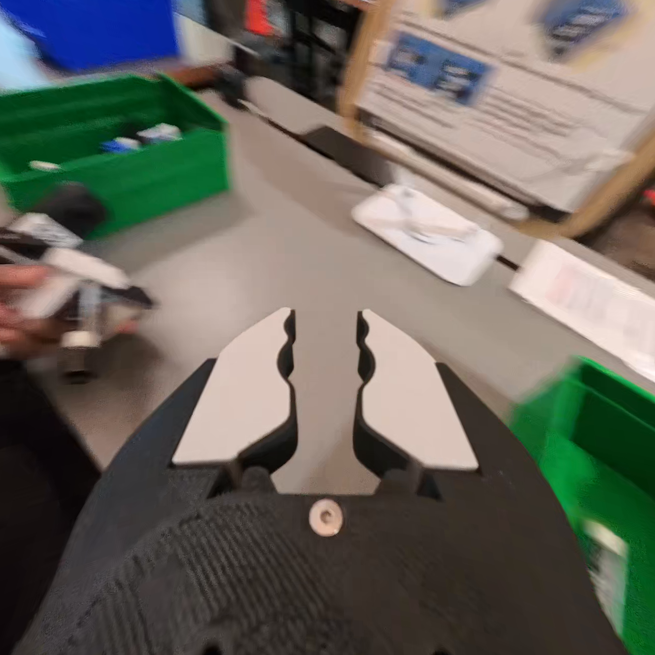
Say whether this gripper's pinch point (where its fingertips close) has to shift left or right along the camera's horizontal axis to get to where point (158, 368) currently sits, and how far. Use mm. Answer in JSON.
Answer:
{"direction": "left", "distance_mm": 189}

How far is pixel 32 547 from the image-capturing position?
0.220 metres

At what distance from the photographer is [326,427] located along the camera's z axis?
0.296 meters

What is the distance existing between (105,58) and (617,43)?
855 millimetres

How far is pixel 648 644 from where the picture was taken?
0.231 meters

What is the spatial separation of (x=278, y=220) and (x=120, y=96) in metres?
0.319

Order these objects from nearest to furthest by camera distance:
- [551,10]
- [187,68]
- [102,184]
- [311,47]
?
[551,10], [102,184], [187,68], [311,47]

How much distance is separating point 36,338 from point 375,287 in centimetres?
37.4

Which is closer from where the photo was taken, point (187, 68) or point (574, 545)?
point (574, 545)

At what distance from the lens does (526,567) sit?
4.7 centimetres

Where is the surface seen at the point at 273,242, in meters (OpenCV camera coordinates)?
(-0.085, -0.133, 0.432)

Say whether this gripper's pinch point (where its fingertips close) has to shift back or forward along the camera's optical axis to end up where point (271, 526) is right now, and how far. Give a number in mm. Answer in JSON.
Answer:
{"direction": "back", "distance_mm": 97}

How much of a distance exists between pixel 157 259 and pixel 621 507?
623 millimetres

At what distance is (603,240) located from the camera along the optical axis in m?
1.758

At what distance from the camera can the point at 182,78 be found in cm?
63.9

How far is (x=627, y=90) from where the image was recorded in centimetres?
24.1

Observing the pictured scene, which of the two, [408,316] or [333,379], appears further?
[408,316]

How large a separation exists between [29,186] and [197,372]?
400mm

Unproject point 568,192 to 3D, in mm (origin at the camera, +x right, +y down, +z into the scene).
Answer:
(245, -138, 280)

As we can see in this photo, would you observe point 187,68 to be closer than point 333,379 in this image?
No

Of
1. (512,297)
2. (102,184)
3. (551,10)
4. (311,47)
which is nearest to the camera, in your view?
(551,10)

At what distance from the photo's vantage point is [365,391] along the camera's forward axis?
0.083 m

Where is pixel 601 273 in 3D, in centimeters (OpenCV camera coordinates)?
(48.3, -9.5, 48.4)

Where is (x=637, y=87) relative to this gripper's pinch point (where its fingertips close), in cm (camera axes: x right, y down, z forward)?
(26.8, -20.0, 9.2)

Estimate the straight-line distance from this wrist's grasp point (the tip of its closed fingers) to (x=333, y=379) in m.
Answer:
0.193

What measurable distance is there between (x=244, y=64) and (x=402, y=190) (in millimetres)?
491

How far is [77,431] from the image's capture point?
26.6cm
